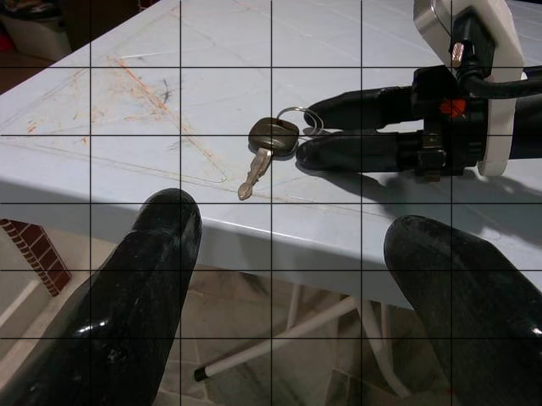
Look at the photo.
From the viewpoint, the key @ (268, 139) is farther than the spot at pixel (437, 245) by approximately 16 cm.
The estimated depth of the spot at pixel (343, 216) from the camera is 20 cm.
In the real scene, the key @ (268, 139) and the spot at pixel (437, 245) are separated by 17 cm, point to point.
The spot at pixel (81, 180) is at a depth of 20 cm.
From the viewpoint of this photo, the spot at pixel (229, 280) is 95 cm away.
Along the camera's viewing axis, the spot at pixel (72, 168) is 21 cm out.
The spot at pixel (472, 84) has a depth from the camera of 12 cm.
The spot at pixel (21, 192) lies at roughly 21 cm from the camera.
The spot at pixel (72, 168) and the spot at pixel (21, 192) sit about 3 cm from each other.
